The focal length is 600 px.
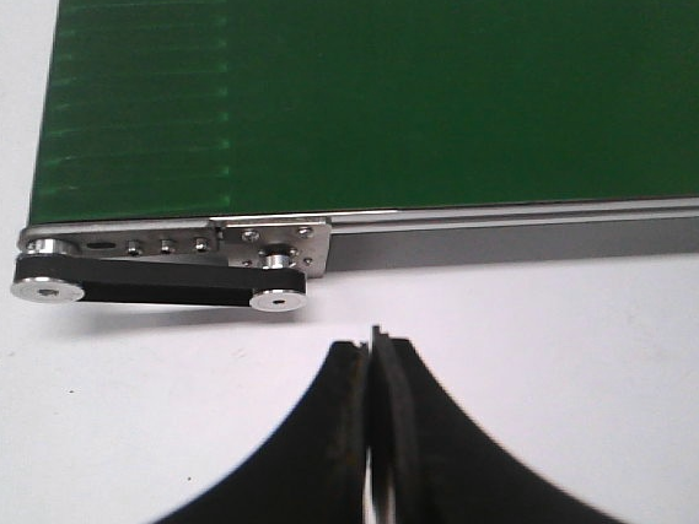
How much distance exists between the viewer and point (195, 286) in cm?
27.4

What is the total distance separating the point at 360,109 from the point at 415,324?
11.9 cm

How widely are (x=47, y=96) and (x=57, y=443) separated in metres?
0.165

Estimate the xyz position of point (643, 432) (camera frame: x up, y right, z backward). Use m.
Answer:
(-0.089, 0.153, -0.315)

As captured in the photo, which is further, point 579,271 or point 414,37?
point 579,271

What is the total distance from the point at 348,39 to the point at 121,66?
4.51 inches

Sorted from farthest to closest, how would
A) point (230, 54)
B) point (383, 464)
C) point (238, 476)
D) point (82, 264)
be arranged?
point (230, 54) > point (82, 264) > point (383, 464) > point (238, 476)

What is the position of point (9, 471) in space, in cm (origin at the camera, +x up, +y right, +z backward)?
(-9.7, -15.7, -28.8)

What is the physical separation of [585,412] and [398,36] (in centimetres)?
22.2

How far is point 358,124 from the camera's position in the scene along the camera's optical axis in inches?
11.64

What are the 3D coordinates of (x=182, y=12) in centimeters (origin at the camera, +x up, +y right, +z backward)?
(13.0, -8.7, -31.3)

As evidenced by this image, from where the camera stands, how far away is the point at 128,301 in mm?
285

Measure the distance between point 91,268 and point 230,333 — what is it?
84 mm

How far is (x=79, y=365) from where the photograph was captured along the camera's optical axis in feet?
1.013

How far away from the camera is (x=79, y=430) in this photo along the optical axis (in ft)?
0.974

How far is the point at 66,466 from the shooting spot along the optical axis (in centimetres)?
29.0

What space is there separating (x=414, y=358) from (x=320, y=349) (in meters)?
0.212

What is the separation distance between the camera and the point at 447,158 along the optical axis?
0.957ft

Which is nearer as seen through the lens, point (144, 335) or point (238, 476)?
point (238, 476)

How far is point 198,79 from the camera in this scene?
299 mm

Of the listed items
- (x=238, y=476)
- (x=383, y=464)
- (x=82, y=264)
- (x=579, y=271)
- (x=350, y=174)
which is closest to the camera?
(x=238, y=476)

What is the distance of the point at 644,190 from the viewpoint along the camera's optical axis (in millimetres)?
292
